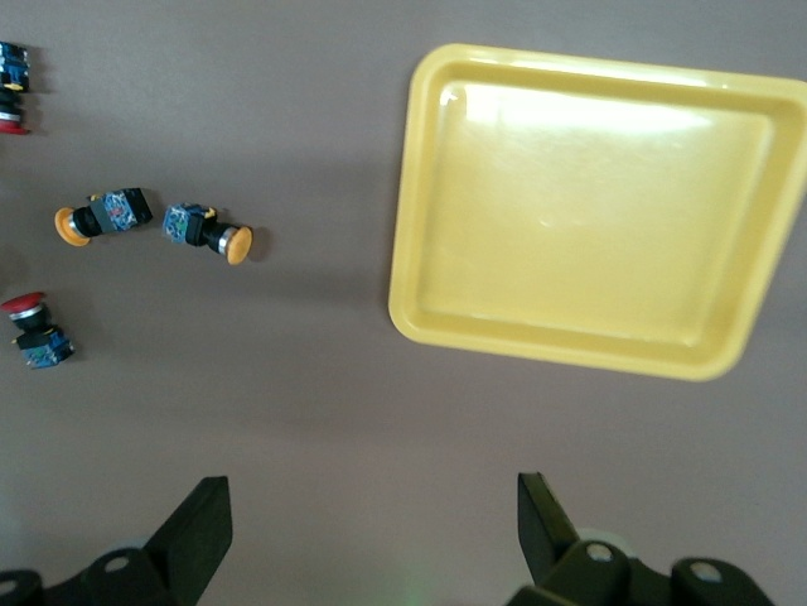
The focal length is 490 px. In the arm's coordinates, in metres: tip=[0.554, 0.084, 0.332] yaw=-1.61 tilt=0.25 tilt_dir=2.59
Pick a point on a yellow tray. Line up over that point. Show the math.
Yellow tray: at (594, 207)
Going straight down, the gripper lands at: (432, 256)
Offset right in the image ~ 0.147 m
Offset up in the image ~ 0.049 m
Image right, in the arm's axes = (cos(yaw), sin(yaw)) = (cos(-1.61), sin(-1.61)) = (-0.039, -0.999)
Image up, in the arm's axes = (-sin(yaw), cos(yaw)) = (0.999, -0.039)
Move = offset right * image right + offset up * image up = 0.147 * (-0.039, -0.999) + 0.049 * (0.999, -0.039) = (0.043, -0.149) m
New position = tip + move = (0.554, 0.084) + (0.043, -0.149) = (0.597, -0.065) m
Distance to move = sqrt(0.043**2 + (-0.149)**2) = 0.155 m
Lined up to begin with (within 0.02 m)? 0.155 >= 0.02, so no
